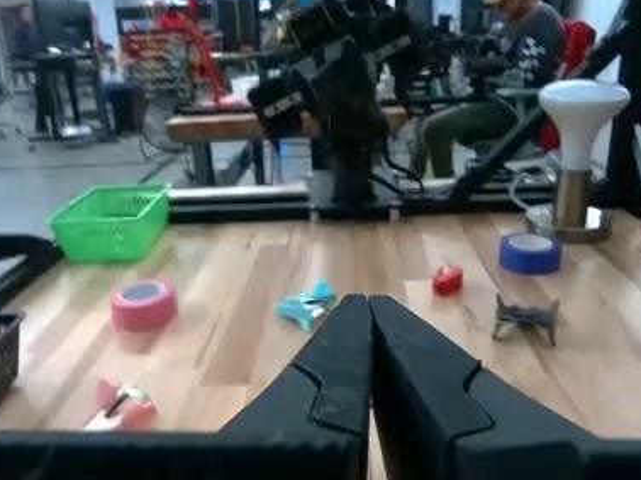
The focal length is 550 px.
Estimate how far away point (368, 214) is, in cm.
76.1
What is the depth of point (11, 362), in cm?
41.8
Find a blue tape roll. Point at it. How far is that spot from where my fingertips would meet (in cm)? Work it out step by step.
Where the fingertips would meet: at (368, 331), depth ≈ 11.0 cm
Blue tape roll: at (529, 253), depth ≈ 57.4 cm
Forward = object depth − fingertip depth = 57.4 − 11.0 = 46.4 cm
Right of the fingertips ≈ 21.2 cm
Down from the fingertips ≈ 0.0 cm
Total distance = √(forward² + right² + down²) = √(46.4² + 21.2² + 0.0²) = 51.0 cm
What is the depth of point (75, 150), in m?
4.090
